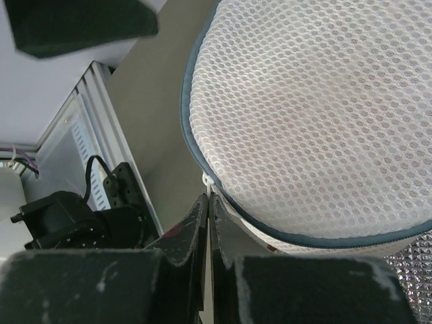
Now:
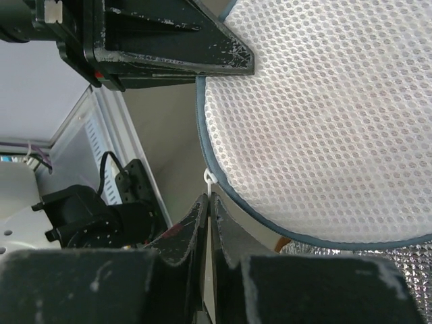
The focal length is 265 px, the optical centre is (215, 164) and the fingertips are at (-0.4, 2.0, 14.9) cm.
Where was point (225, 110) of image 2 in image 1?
[207, 118]
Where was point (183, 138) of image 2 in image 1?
[172, 140]
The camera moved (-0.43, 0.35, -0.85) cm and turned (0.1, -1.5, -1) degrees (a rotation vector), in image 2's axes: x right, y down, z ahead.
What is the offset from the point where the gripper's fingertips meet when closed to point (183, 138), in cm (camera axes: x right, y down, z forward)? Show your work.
Same point in image 1: (172, 140)
Lens distortion: small
With the camera's turn undone = (172, 140) rotated by (-0.1, 1.5, 1) degrees = (180, 140)
Shift in x = 180 − 183 = -3 px, too small to triangulate
Depth ≈ 38.5 cm
Right of the camera = (x − centre x) × depth ÷ focal length = (183 − 215) × 38.5 ÷ 265 = -4.6 cm
Down from the camera = (y − centre y) × depth ÷ focal length = (138 − 164) × 38.5 ÷ 265 = -3.8 cm
From the fingertips = (right, down, depth) − fingertips = (-4.6, -3.8, 38.5) − (-0.4, 2.0, 14.9) = (-4.2, -5.8, 23.6) cm
Would closing now pinch that exact spot? no
